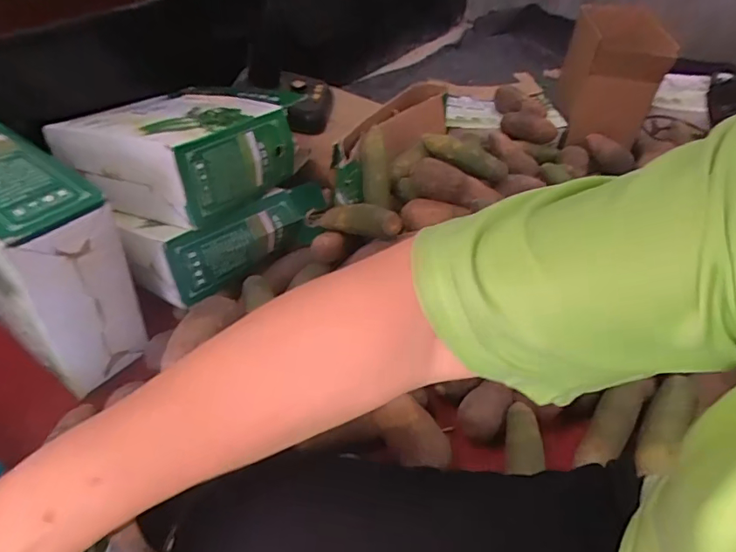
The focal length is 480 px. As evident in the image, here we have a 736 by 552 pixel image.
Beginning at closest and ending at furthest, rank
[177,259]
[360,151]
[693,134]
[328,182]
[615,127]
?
1. [177,259]
2. [360,151]
3. [328,182]
4. [615,127]
5. [693,134]

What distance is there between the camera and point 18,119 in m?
0.891

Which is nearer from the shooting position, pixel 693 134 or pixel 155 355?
pixel 155 355

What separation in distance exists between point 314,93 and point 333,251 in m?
0.509

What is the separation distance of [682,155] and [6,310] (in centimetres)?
83.0

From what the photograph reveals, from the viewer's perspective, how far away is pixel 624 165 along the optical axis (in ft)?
4.451

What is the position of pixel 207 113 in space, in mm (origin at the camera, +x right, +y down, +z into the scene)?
(-290, -292, 874)

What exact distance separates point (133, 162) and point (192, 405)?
681 mm

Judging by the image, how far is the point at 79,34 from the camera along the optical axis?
3.382ft

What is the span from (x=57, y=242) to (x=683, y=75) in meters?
1.696

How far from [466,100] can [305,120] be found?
54.3cm

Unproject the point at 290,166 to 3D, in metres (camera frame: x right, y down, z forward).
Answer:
(-0.157, -0.221, 0.977)

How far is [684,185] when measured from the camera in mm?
184

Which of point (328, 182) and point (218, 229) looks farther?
point (328, 182)

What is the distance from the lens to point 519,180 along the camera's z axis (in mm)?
1021

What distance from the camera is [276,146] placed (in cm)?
92.2

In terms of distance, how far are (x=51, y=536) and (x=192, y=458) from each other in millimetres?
54

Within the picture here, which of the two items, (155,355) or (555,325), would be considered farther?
(155,355)

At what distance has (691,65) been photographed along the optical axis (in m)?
1.452

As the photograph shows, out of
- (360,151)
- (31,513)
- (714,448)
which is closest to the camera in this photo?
(31,513)

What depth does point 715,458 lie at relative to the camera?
213 millimetres

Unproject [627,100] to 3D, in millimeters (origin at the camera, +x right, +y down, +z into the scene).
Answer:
(717, -487, 1338)

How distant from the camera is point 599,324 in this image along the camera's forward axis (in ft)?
0.640
